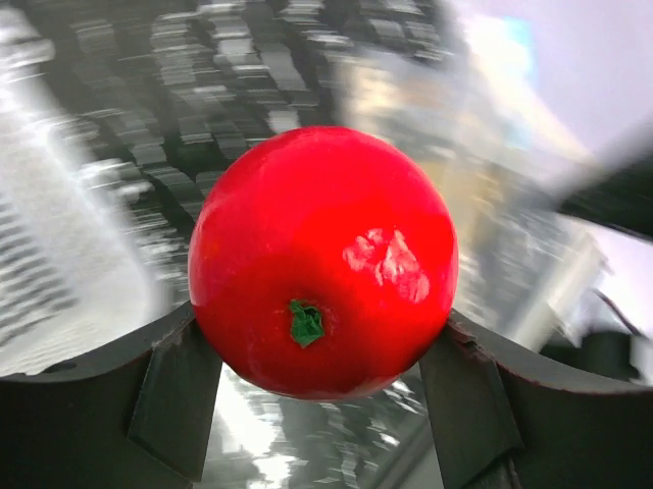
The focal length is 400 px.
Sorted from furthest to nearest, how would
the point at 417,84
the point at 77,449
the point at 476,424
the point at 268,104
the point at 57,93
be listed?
the point at 417,84 → the point at 268,104 → the point at 57,93 → the point at 476,424 → the point at 77,449

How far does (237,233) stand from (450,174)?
0.507 m

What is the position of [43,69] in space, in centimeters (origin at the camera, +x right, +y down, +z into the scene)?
(-23.5, -14.8, 32.5)

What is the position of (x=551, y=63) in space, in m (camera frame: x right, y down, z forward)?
(0.353, -0.292, 0.621)

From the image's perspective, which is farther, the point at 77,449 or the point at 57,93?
the point at 57,93

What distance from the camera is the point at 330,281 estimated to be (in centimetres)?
8.7

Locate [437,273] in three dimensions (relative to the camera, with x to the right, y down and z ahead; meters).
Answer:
(0.027, 0.006, 0.097)

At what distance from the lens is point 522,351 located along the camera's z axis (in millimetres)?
85

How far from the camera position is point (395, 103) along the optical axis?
1.714 feet

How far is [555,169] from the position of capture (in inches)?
26.87

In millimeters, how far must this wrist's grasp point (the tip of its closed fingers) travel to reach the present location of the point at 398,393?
338

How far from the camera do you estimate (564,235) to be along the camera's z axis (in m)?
0.668

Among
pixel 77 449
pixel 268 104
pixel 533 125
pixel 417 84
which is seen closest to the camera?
pixel 77 449

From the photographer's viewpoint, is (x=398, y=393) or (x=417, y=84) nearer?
(x=398, y=393)

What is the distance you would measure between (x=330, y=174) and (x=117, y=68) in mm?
354

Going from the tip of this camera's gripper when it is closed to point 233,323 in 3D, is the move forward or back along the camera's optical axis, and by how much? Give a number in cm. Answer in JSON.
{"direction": "back", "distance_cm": 5.4}

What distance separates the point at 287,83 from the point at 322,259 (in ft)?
1.330

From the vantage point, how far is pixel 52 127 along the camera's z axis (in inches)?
12.64

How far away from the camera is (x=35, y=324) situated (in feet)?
0.952

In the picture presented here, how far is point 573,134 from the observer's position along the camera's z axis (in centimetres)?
65.0

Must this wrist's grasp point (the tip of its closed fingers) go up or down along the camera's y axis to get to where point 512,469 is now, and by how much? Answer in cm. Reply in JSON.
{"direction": "down", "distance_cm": 2.0}

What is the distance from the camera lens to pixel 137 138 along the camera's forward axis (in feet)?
1.157

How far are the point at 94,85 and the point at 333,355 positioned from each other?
0.363 meters

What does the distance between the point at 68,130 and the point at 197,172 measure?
4.21 inches

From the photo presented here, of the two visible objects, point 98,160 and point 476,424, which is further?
point 98,160

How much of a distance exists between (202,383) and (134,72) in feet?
1.145

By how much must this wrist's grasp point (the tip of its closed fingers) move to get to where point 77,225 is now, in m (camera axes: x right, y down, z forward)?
(-0.199, -0.037, 0.166)
